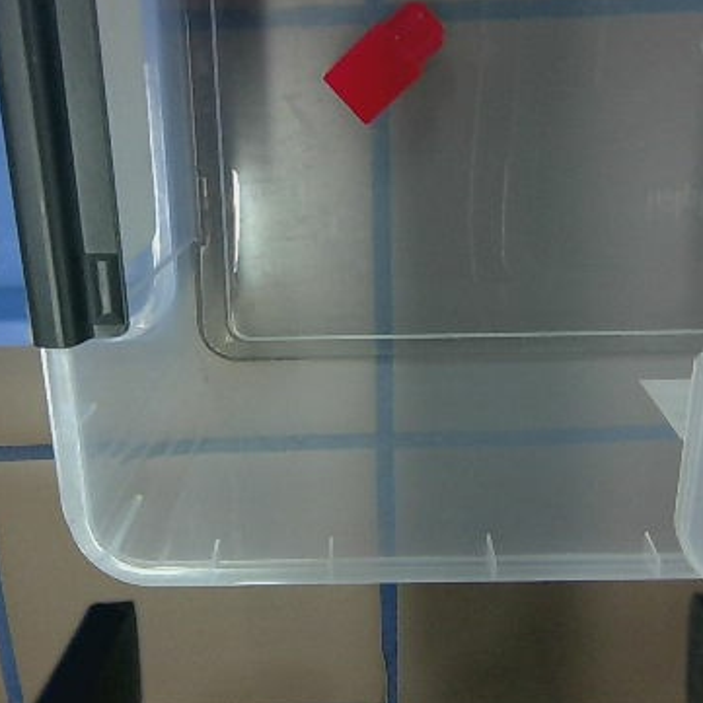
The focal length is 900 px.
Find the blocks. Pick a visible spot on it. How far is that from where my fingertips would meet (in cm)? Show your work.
Where the fingertips would meet: pixel (408, 617), depth ≈ 16.0 cm
Blocks: pixel (386, 59), depth ≈ 41.2 cm
Ahead = object depth − fingertip depth = 41.2 − 16.0 = 25.2 cm
Right of the fingertips ≈ 1.0 cm
Down from the fingertips ≈ -16.5 cm
Straight-line distance = √(ahead² + right² + down²) = √(25.2² + 1.0² + (-16.5)²) = 30.1 cm
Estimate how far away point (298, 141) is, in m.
0.462
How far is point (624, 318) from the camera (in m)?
0.490
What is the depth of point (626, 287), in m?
0.485
